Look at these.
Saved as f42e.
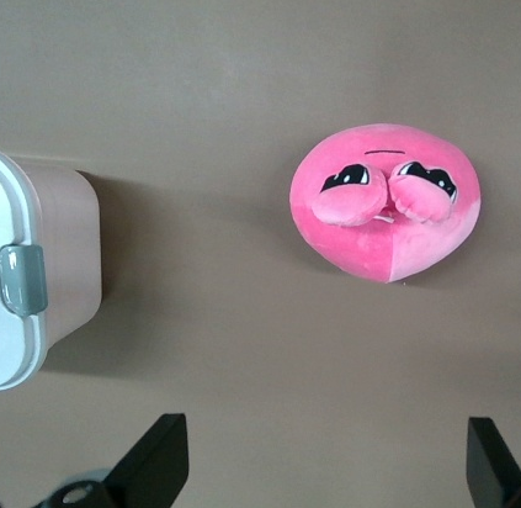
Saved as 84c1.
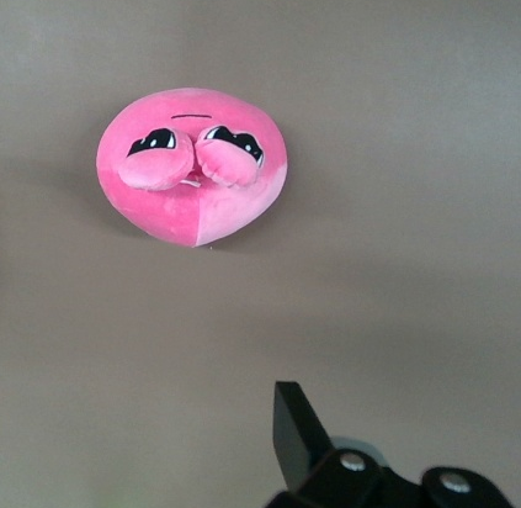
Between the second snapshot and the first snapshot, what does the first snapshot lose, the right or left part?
right
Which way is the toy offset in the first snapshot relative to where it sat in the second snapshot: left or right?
right
